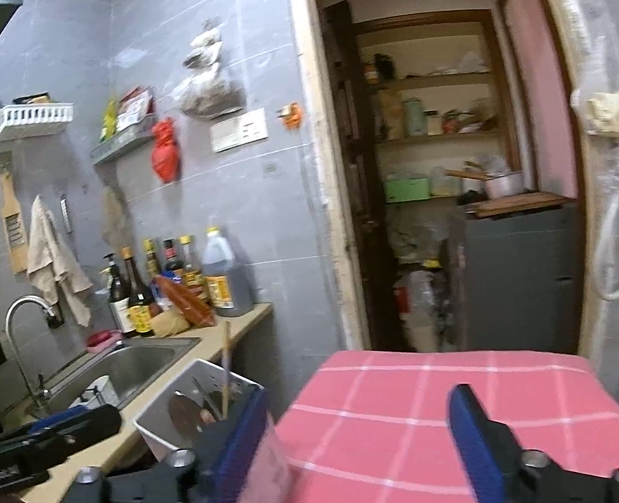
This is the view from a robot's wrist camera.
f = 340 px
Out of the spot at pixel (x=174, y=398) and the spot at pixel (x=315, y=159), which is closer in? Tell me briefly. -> The spot at pixel (x=174, y=398), I think.
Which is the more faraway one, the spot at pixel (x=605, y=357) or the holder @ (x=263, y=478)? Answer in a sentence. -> That would be the spot at pixel (x=605, y=357).
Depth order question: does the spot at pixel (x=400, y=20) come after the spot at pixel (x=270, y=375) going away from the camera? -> yes
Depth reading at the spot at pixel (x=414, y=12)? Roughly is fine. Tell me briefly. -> Depth: 169 cm.
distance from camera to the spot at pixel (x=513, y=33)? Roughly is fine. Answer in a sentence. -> The depth is 137 cm.
